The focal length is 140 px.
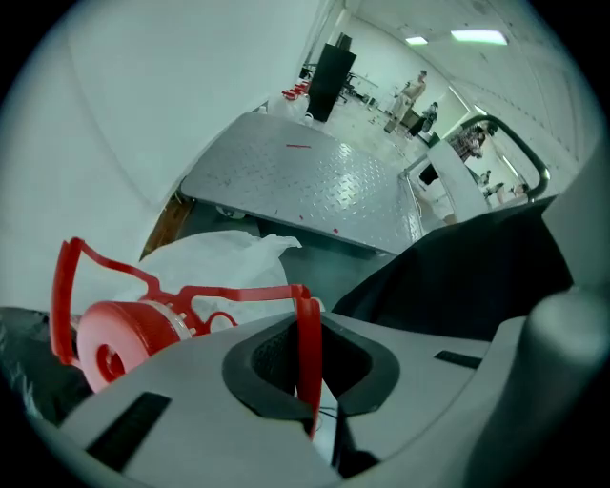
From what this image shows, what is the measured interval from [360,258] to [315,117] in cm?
215.6

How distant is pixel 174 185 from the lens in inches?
15.63

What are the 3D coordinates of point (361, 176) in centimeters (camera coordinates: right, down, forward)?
(28.6, -32.4, 63.9)

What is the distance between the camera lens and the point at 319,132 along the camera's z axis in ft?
2.252

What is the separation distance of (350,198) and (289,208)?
265 millimetres

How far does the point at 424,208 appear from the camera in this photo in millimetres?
1139

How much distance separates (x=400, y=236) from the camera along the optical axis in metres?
0.582

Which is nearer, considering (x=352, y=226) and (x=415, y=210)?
(x=352, y=226)

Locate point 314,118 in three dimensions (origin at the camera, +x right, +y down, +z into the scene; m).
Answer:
(0.160, -1.822, 1.717)

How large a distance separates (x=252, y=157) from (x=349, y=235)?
47.5cm

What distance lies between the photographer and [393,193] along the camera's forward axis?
2.230 ft

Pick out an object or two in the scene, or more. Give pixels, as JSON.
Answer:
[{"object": "red cap", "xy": [119, 344]}, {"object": "red carry handle", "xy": [307, 335]}]

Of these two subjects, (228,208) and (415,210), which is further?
(415,210)

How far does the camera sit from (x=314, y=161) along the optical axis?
576mm

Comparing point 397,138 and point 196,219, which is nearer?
point 196,219

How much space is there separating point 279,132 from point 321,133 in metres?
0.246

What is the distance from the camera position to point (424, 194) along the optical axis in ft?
6.229

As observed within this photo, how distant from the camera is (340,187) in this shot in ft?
1.858
